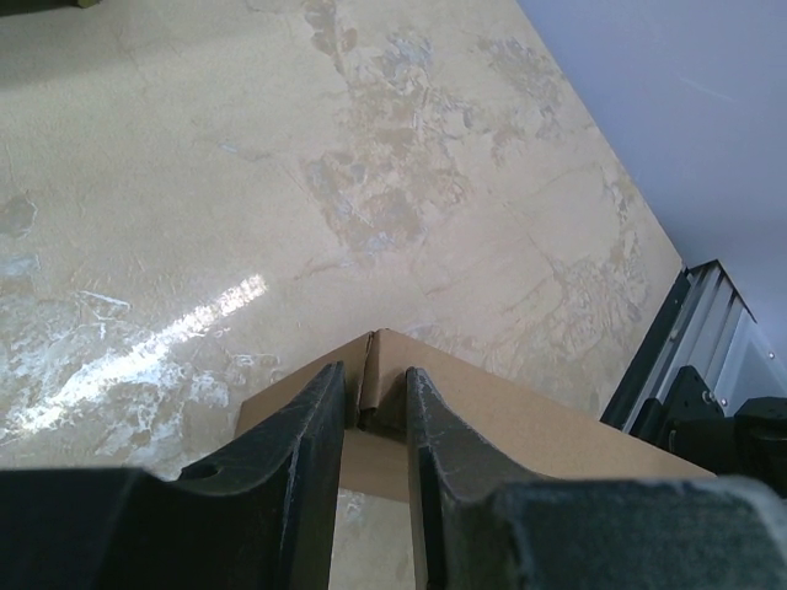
Looking at this frame, should the TCP go left to align with the cardboard at (x=553, y=439)? Reply YES or NO. -> NO
